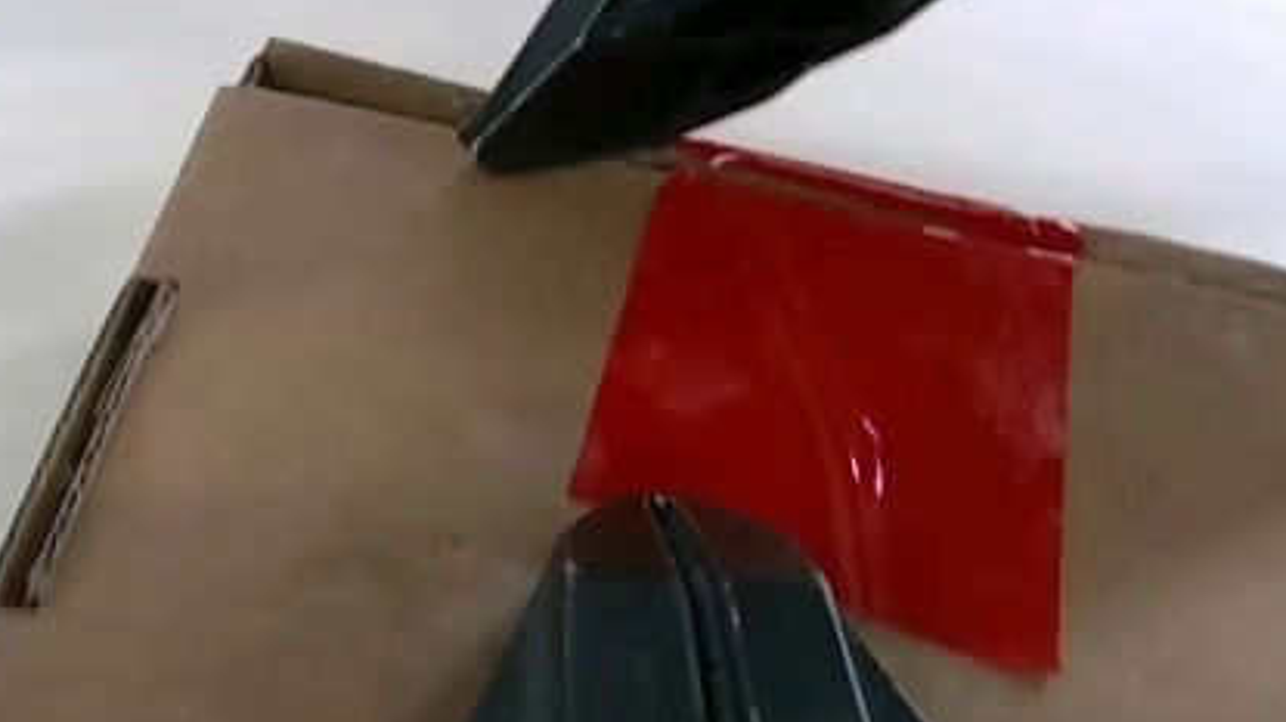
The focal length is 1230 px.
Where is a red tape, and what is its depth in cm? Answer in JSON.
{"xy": [859, 382], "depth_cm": 11.2}
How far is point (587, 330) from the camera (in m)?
0.112
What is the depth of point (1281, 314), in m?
0.121
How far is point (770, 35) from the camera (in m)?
0.113
